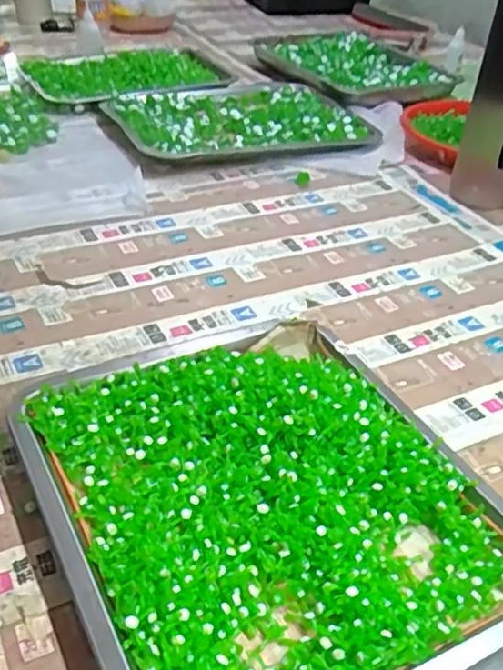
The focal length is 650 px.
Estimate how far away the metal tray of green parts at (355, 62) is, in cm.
112.9
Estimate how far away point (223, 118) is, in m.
0.93
